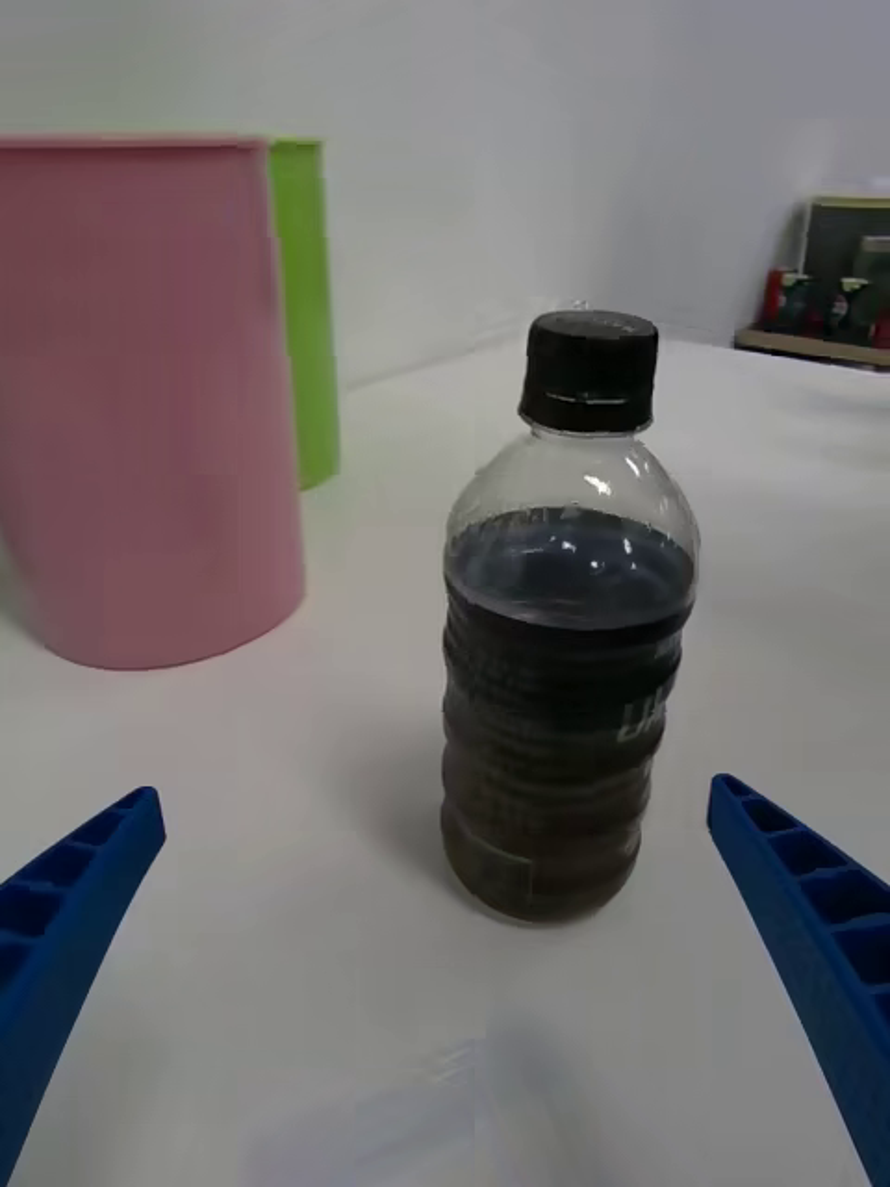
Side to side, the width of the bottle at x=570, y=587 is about 6.1 cm.
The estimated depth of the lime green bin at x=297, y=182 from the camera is 44.4 cm.
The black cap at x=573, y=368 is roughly 2.9 cm across.
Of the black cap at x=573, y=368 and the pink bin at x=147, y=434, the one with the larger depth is the pink bin.
